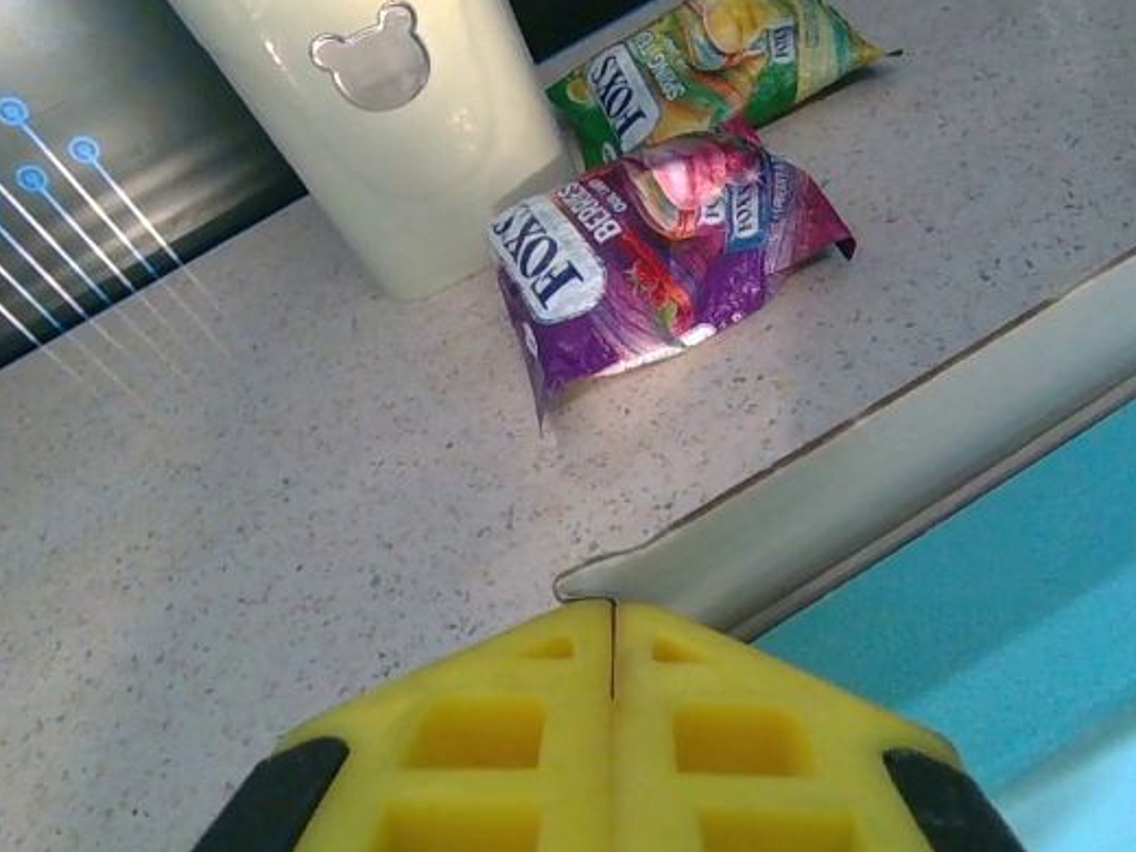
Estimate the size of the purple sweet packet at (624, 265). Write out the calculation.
Actual size ≈ 13.4 cm
Edges: (510, 316), (812, 183)
Size in the image = √((812 − 510)² + (316 − 183)²) = 330 px
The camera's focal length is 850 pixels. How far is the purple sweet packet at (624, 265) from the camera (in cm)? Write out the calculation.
Distance = focal length × actual size / size in the image = 850 × 13.4 / 330 = 34.5 cm
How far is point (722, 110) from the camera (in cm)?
42.5
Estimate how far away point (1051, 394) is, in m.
0.095
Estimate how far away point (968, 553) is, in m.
0.100
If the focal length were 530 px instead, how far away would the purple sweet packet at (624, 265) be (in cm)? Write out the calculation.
Distance = focal length × actual size / size in the image = 530 × 13.4 / 330 = 21.5 cm
